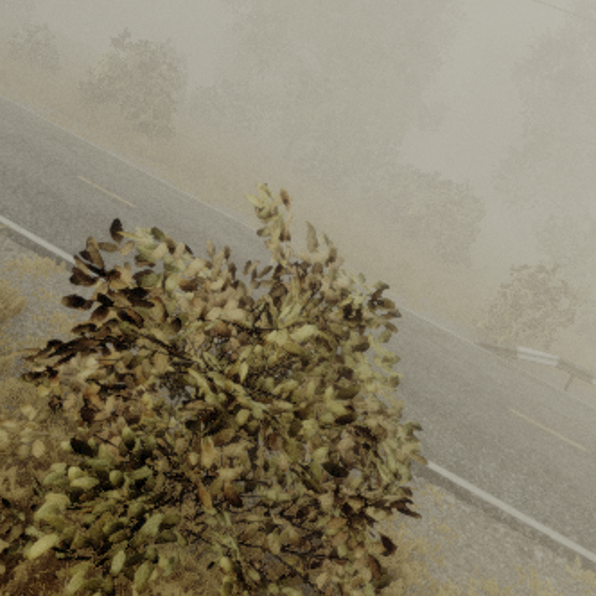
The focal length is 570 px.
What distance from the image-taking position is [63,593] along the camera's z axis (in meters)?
5.05

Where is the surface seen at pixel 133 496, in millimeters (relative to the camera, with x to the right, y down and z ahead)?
(-996, 1235, 3698)

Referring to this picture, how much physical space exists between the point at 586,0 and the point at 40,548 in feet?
100

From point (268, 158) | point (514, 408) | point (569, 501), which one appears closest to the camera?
point (569, 501)

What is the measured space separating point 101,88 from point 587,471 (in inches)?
893

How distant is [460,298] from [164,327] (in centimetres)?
1691

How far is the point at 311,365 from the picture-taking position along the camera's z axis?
202 inches

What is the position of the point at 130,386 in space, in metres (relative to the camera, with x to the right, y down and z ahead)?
(-1.26, 0.69, 4.59)

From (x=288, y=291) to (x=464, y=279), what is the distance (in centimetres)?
1881

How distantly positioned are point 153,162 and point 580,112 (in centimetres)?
1812

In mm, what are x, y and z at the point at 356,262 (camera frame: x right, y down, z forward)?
(2005, -1140, 18729)

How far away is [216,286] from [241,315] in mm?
276

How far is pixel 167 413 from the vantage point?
5332 mm

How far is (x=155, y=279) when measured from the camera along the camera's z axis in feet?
13.4

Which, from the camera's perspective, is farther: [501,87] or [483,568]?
[501,87]

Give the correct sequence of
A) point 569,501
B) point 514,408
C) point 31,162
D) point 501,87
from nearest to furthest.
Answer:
point 569,501 → point 514,408 → point 31,162 → point 501,87

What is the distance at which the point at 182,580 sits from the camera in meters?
5.68

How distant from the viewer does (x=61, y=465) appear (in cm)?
400

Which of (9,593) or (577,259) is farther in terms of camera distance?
(577,259)

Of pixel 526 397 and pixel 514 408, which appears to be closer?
pixel 514 408

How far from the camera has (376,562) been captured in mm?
4054

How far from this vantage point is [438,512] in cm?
807

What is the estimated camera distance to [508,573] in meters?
7.39
